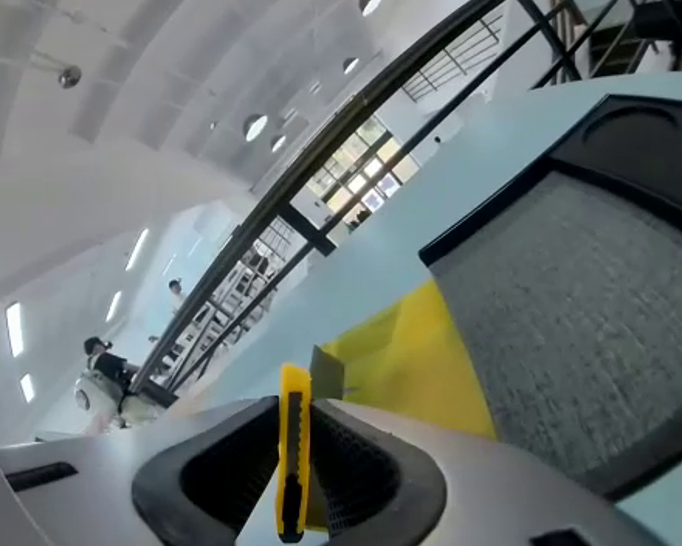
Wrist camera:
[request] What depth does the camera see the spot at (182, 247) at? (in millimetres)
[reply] 4384 mm
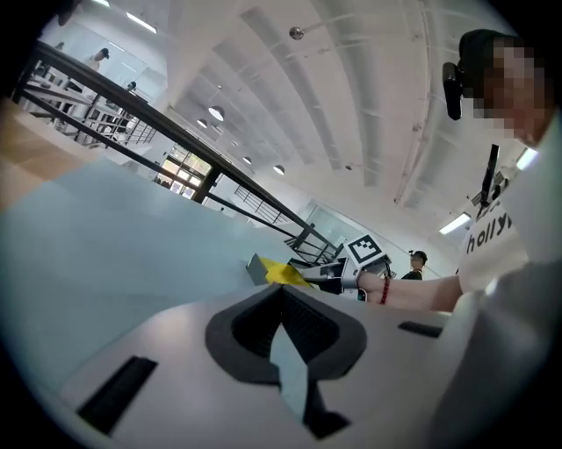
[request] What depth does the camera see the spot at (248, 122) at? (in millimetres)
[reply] 4035 mm
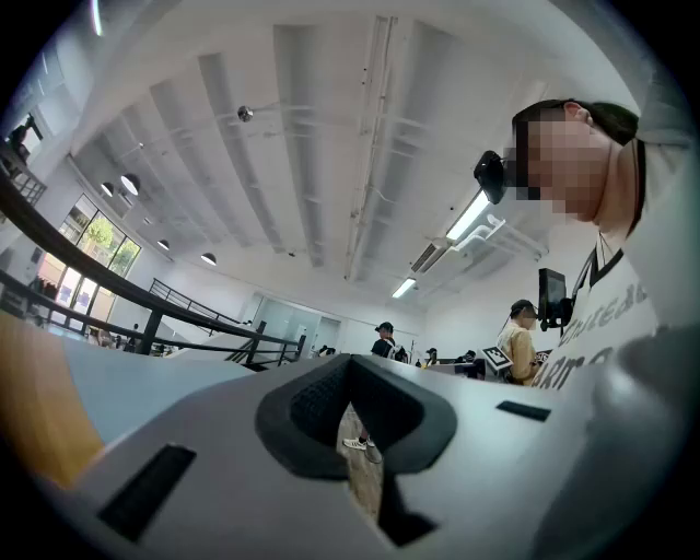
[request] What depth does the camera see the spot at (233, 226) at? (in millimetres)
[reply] 4352 mm
